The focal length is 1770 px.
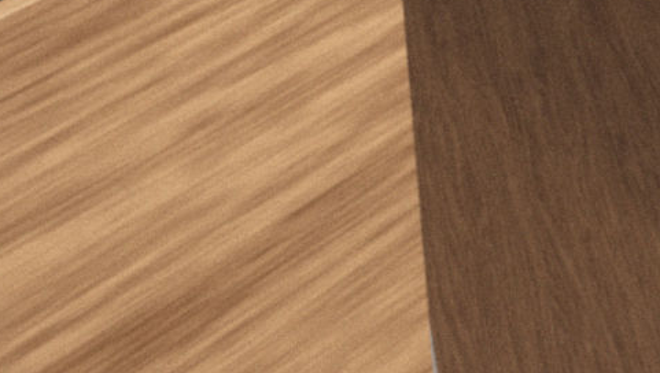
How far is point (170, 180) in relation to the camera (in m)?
0.878

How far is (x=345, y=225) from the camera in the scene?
991 mm

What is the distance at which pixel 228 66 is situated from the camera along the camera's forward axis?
88.2 centimetres

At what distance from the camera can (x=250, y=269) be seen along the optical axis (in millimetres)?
944

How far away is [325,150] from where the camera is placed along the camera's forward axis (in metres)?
0.958

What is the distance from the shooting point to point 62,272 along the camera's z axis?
84.4 centimetres

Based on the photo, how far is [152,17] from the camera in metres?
0.834

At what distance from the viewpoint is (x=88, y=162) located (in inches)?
32.83
